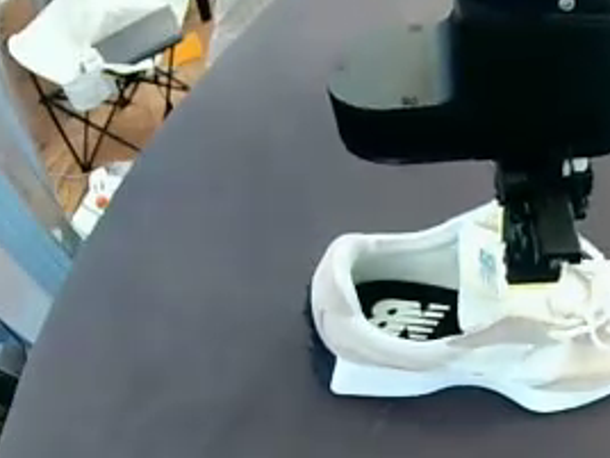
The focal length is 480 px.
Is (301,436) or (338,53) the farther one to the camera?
(338,53)

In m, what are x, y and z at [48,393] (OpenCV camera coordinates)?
(-0.253, 0.131, 0.391)

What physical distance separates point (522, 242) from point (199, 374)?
0.288 metres

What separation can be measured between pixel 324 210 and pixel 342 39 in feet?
0.999

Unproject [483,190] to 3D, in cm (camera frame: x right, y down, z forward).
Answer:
(16.9, -4.1, 43.9)

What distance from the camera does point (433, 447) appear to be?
1.007 ft

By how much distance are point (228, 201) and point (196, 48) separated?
1.860 metres

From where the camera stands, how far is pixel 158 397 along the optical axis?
14.53 inches

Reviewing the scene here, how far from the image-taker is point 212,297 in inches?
16.35

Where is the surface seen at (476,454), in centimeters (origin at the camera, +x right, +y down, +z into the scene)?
(11.8, 16.0, 29.8)

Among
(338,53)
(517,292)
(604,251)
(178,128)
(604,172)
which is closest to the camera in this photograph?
(517,292)

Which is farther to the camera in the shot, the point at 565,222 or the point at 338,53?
the point at 338,53

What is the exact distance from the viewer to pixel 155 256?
45.5cm

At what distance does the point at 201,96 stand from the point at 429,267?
15.87 inches

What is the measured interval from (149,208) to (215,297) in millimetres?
145

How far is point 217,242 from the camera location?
0.450 m

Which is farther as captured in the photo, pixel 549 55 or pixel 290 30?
pixel 290 30

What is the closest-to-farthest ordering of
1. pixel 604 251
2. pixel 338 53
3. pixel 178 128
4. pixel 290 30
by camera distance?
1. pixel 604 251
2. pixel 178 128
3. pixel 338 53
4. pixel 290 30

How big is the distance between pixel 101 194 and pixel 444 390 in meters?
0.976

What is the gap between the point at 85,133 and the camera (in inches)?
70.30

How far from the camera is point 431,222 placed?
1.392 feet

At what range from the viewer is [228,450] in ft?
1.094

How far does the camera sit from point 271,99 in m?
0.567
